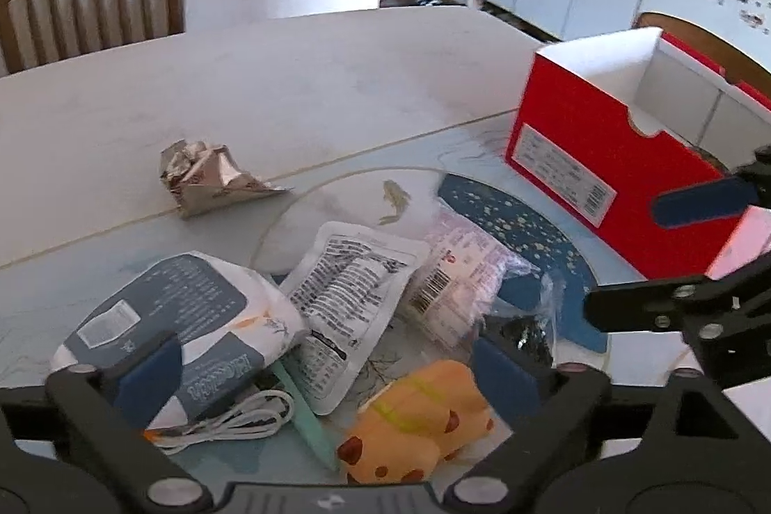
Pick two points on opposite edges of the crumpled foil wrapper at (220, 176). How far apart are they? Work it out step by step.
Actual size ≈ 4.3 cm
Edge pixels: (212, 144), (228, 206)
Size in the image = √((228 − 212)² + (206 − 144)²) = 64 px
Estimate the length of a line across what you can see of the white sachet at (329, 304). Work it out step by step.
Actual size ≈ 6.1 cm
Edge pixels: (284, 279), (382, 335)
Size in the image = √((382 − 284)² + (335 − 279)²) = 113 px
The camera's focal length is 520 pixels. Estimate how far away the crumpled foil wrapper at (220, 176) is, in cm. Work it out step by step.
Depth = focal length × actual size / size in the image = 520 × 4.3 / 64 = 34.9 cm
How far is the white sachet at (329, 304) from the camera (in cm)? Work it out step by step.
Depth = focal length × actual size / size in the image = 520 × 6.1 / 113 = 28.1 cm
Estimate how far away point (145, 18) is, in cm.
107.5
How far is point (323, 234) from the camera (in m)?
0.315
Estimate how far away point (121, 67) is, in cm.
51.2
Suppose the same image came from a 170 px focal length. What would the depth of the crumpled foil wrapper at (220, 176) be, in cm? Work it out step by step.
Depth = focal length × actual size / size in the image = 170 × 4.3 / 64 = 11.4 cm
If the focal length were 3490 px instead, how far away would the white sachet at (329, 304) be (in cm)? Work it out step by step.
Depth = focal length × actual size / size in the image = 3490 × 6.1 / 113 = 188.4 cm
